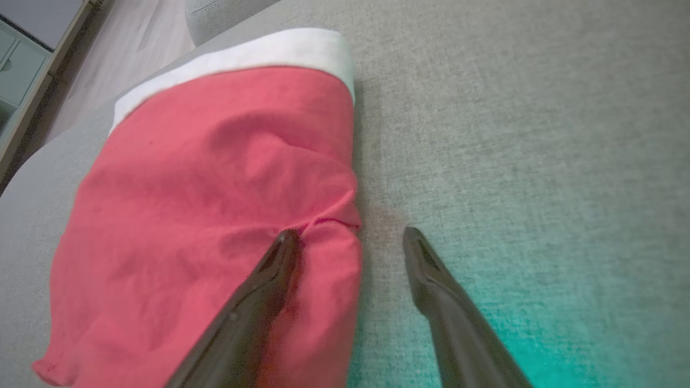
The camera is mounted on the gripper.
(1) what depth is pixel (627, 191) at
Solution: approximately 3.2 in
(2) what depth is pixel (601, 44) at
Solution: approximately 3.9 in
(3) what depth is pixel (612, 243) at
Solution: approximately 3.1 in
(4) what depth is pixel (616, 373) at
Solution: approximately 2.7 in
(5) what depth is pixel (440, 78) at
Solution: approximately 4.8 in
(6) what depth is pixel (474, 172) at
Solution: approximately 4.0 in
